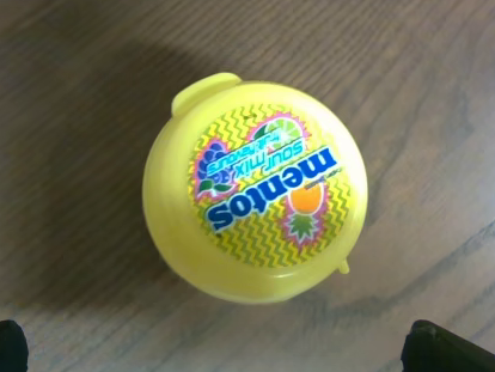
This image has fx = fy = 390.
Query: how far from the yellow bottle are the gripper tips right now
(A) 6.3 cm (B) 2.8 cm (C) 1.9 cm (D) 4.2 cm
Result: (D) 4.2 cm
